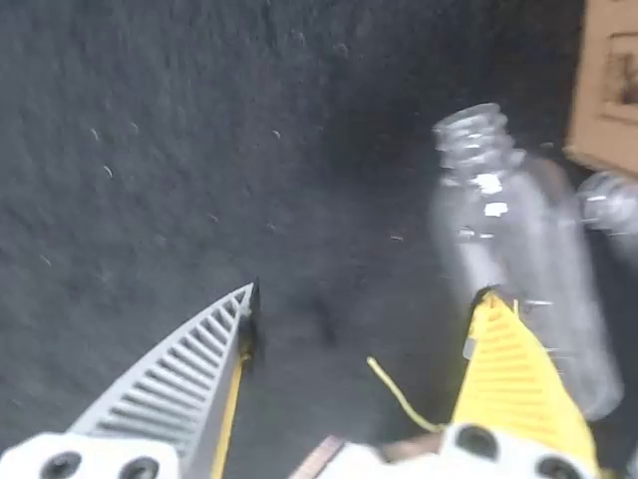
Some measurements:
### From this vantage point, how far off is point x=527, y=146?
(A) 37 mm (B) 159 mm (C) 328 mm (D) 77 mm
B

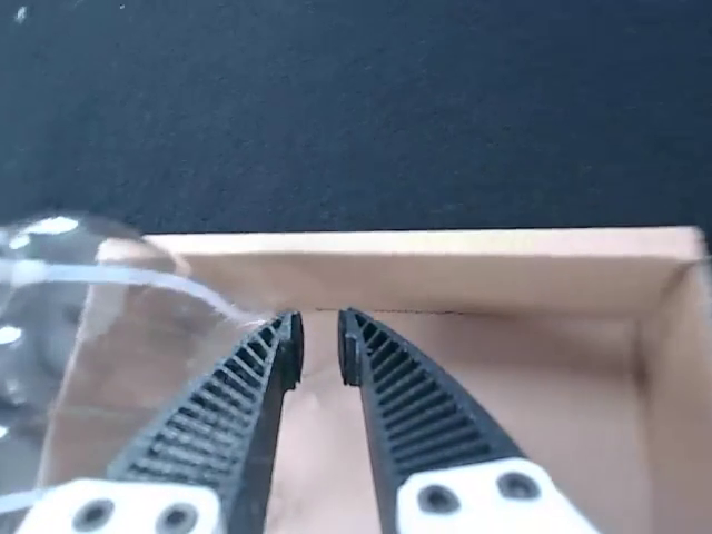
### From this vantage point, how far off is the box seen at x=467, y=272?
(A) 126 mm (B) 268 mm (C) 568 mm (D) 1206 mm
A

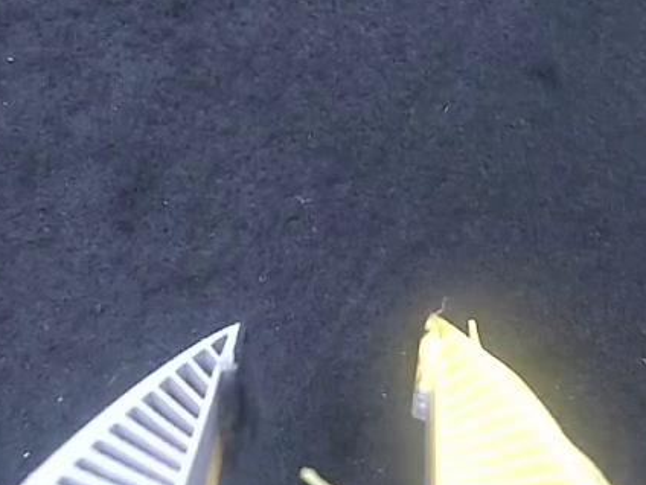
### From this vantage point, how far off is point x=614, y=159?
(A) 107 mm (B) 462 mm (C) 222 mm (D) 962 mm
C

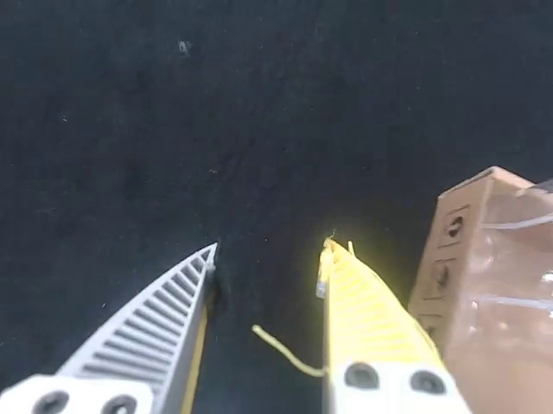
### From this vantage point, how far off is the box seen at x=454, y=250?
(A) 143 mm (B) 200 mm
B

